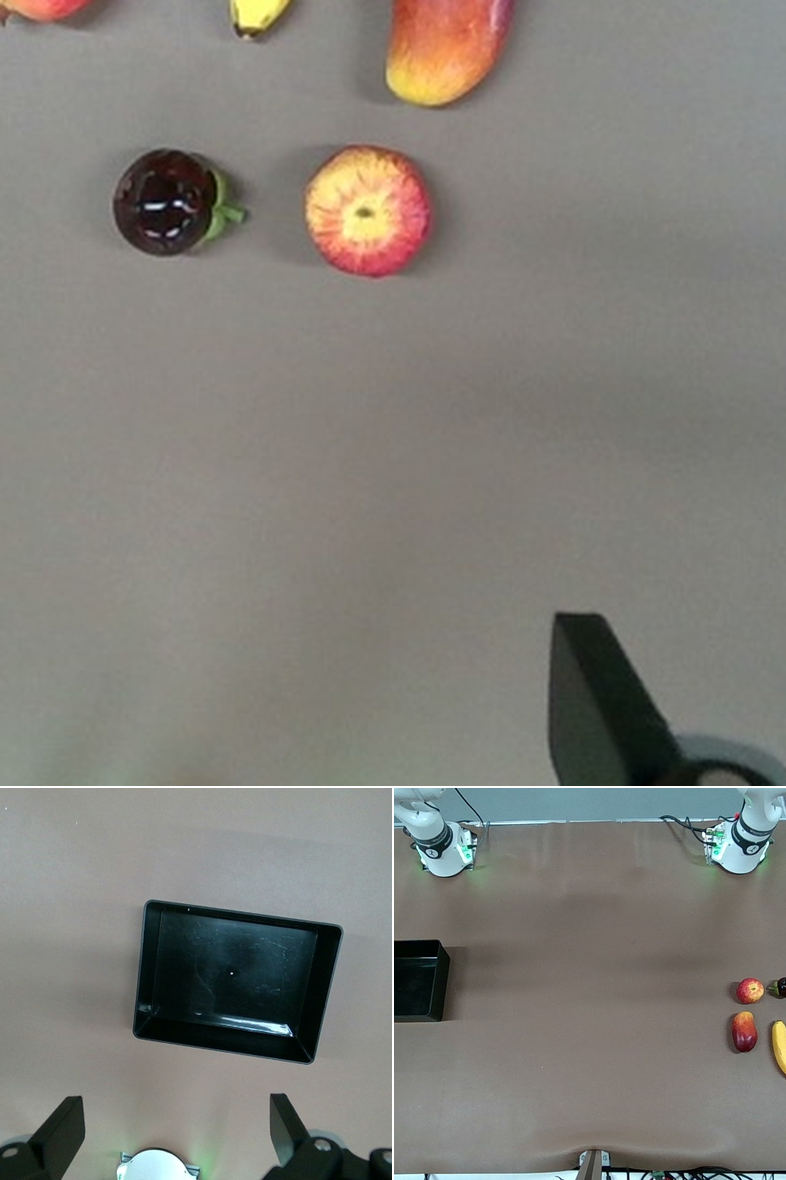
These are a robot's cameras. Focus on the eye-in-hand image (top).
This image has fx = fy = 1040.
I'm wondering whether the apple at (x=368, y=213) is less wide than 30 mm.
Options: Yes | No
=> No
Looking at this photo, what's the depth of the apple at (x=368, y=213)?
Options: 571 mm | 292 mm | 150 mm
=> 571 mm
